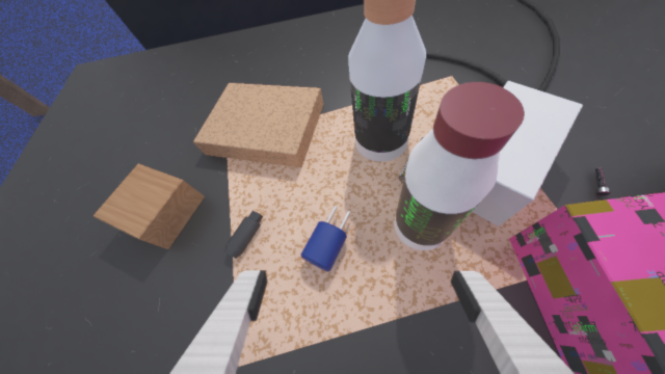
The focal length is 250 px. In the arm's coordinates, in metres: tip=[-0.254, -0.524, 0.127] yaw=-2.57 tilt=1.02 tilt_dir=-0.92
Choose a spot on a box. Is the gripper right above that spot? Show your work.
Box: pixel (528, 153)
Going straight down, the gripper lands at: (364, 297)
Offset right in the picture: about 0.121 m
Offset up in the picture: about 0.089 m
Picture right, in the arm's axes = (cos(yaw), sin(yaw)) = (cos(-2.57), sin(-2.57)) = (-0.841, -0.541)
Picture up, in the arm's axes = (-sin(yaw), cos(yaw)) = (0.541, -0.841)
Move = offset right * picture right + offset up * picture up = 0.121 * (-0.841, -0.541) + 0.089 * (0.541, -0.841) = (-0.054, -0.140) m
New position = tip + move = (-0.254, -0.524) + (-0.054, -0.140) = (-0.308, -0.664) m
Distance to move = sqrt((-0.054)^2 + (-0.140)^2) = 0.150 m
Lined up (within 0.02 m)? 0.150 >= 0.02, so no
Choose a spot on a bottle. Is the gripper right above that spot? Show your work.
Bottle: pixel (455, 162)
Going straight down, the gripper lands at: (364, 297)
Offset right in the picture: about 0.044 m
Offset up in the picture: about 0.044 m
Picture right, in the arm's axes = (cos(yaw), sin(yaw)) = (cos(-2.57), sin(-2.57)) = (-0.841, -0.541)
Picture up, in the arm's axes = (-sin(yaw), cos(yaw)) = (0.541, -0.841)
Move = offset right * picture right + offset up * picture up = 0.044 * (-0.841, -0.541) + 0.044 * (0.541, -0.841) = (-0.013, -0.061) m
New position = tip + move = (-0.254, -0.524) + (-0.013, -0.061) = (-0.267, -0.585) m
Distance to move = sqrt((-0.013)^2 + (-0.061)^2) = 0.062 m
Lined up (within 0.02 m)? 0.062 >= 0.02, so no
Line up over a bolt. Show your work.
Bolt: pixel (602, 185)
Going straight down, the gripper lands at: (364, 297)
Offset right in the picture: about 0.198 m
Offset up in the picture: about 0.083 m
Picture right, in the arm's axes = (cos(yaw), sin(yaw)) = (cos(-2.57), sin(-2.57)) = (-0.841, -0.541)
Picture up, in the arm's axes = (-sin(yaw), cos(yaw)) = (0.541, -0.841)
Move = offset right * picture right + offset up * picture up = 0.198 * (-0.841, -0.541) + 0.083 * (0.541, -0.841) = (-0.122, -0.177) m
New position = tip + move = (-0.254, -0.524) + (-0.122, -0.177) = (-0.376, -0.701) m
Distance to move = sqrt((-0.122)^2 + (-0.177)^2) = 0.215 m
Lined up to begin with (within 0.02 m)? 0.215 >= 0.02, so no
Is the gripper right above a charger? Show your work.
Charger: pixel (325, 243)
Going straight down, the gripper lands at: (364, 297)
Offset right in the picture: about -0.028 m
Offset up in the picture: about 0.037 m
Picture right, in the arm's axes = (cos(yaw), sin(yaw)) = (cos(-2.57), sin(-2.57)) = (-0.841, -0.541)
Picture up, in the arm's axes = (-sin(yaw), cos(yaw)) = (0.541, -0.841)
Move = offset right * picture right + offset up * picture up = -0.028 * (-0.841, -0.541) + 0.037 * (0.541, -0.841) = (0.044, -0.016) m
New position = tip + move = (-0.254, -0.524) + (0.044, -0.016) = (-0.210, -0.540) m
Distance to move = sqrt(0.044^2 + (-0.016)^2) = 0.047 m
Lined up (within 0.02 m)? 0.047 >= 0.02, so no
